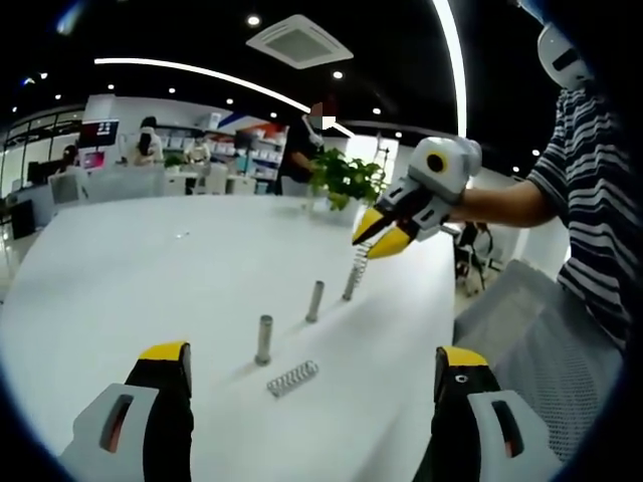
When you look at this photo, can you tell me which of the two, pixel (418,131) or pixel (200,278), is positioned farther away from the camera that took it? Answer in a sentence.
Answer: When pixel (418,131) and pixel (200,278) are compared by camera distance, the farther is pixel (418,131).
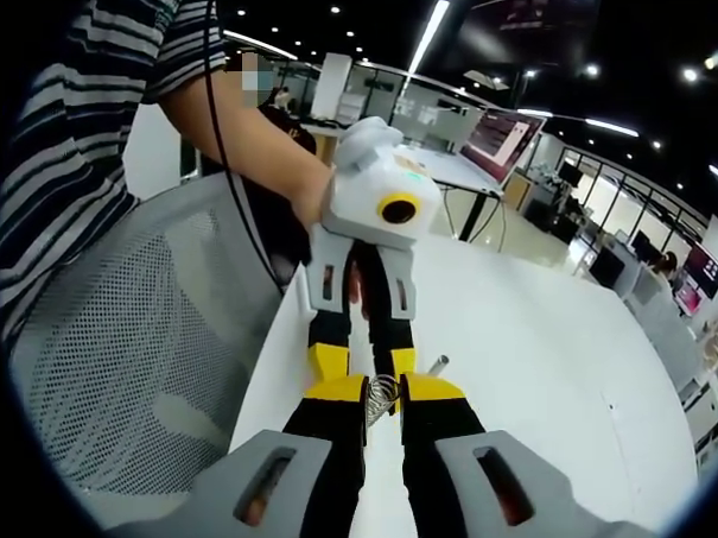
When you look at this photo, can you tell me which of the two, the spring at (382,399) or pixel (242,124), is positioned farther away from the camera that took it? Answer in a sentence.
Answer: When the spring at (382,399) and pixel (242,124) are compared by camera distance, the farther is pixel (242,124).
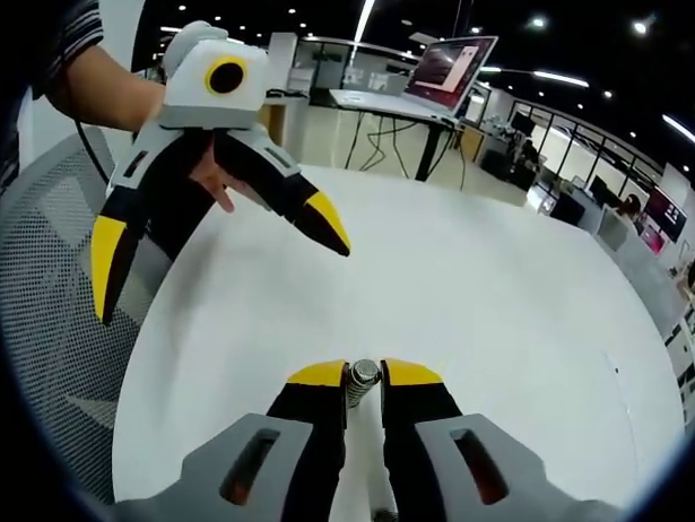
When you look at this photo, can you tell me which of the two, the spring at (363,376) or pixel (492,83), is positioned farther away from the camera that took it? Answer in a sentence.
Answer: When the spring at (363,376) and pixel (492,83) are compared by camera distance, the farther is pixel (492,83).
